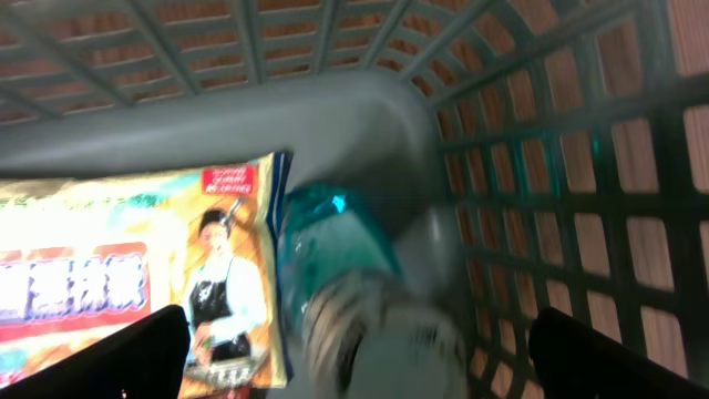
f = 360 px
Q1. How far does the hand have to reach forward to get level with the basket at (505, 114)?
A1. 10.7 cm

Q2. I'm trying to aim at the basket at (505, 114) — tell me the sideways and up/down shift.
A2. right 7.4 cm and up 3.2 cm

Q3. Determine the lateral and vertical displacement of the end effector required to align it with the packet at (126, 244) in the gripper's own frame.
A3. left 11.5 cm and down 2.6 cm

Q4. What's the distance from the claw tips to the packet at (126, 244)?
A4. 14.2 cm

